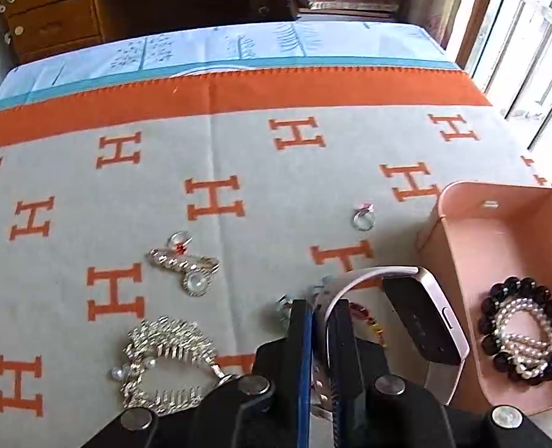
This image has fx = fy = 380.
From the camera's viewpoint, is the spot at 293,363 closer in than the spot at 44,106? (yes/no)
Answer: yes
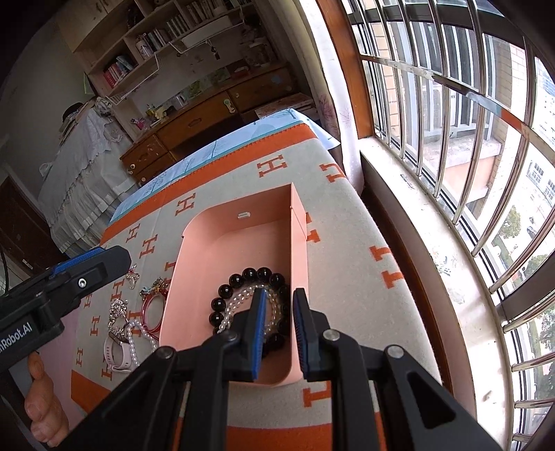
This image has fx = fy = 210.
From the camera's viewpoint, is the spot at 286,240 closer in than the spot at 390,233? (yes/no)
Answer: yes
